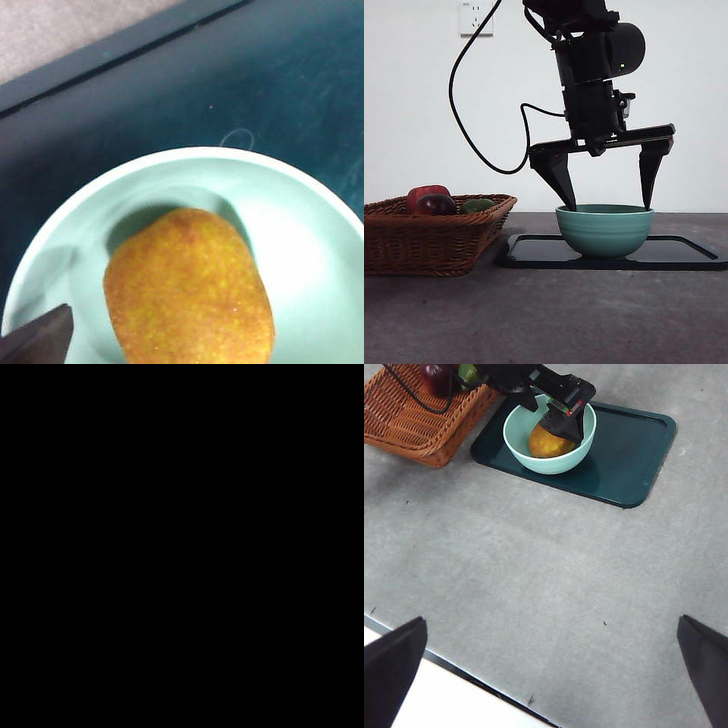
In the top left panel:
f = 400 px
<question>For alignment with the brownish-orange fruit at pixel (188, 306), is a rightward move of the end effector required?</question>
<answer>No.</answer>
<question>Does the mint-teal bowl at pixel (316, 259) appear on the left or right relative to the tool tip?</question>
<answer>Right.</answer>
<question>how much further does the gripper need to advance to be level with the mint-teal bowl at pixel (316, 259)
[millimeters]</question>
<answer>44 mm.</answer>
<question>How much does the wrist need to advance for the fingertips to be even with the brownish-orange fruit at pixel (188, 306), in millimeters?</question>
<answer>12 mm.</answer>
